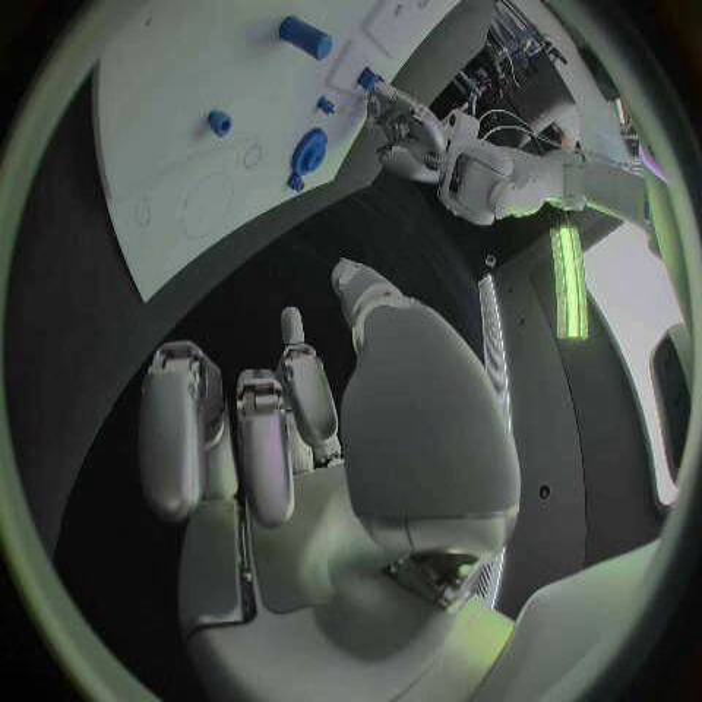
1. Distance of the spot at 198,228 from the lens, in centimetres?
15.9 centimetres
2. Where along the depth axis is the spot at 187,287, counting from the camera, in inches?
8.7 inches
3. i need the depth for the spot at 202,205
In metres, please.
0.143 metres
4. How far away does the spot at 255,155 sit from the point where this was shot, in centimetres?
15.6 centimetres
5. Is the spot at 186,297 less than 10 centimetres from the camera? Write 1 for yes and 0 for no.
0
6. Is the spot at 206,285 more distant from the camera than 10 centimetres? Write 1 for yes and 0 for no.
1
